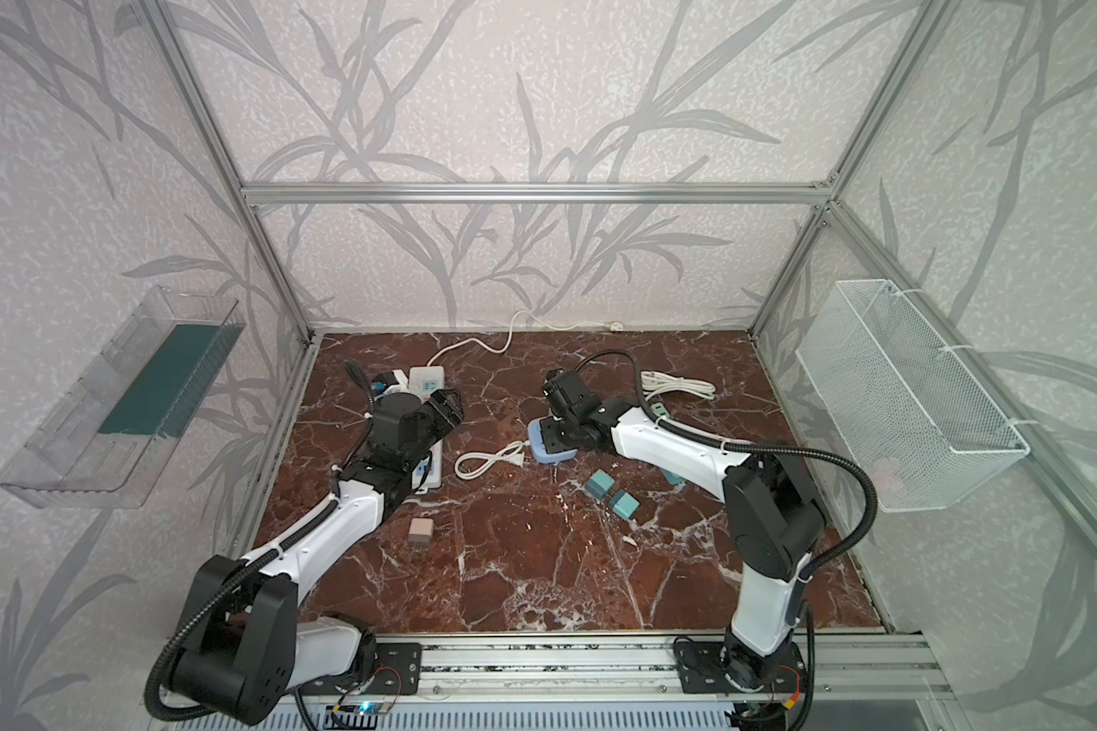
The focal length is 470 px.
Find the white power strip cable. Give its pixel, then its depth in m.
(615, 327), 1.259 m
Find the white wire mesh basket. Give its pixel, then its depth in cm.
(909, 439), 79.0 cm
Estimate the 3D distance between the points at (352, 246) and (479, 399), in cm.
45.8
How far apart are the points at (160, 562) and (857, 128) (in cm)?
145.2
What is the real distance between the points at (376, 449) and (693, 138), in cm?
81.9
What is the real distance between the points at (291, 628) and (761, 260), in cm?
117.4
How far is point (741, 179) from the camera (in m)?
0.98
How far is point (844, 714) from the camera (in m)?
0.72
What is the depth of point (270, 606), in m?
0.42
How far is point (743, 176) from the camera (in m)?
0.98
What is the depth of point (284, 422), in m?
1.11
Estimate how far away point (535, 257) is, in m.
1.13
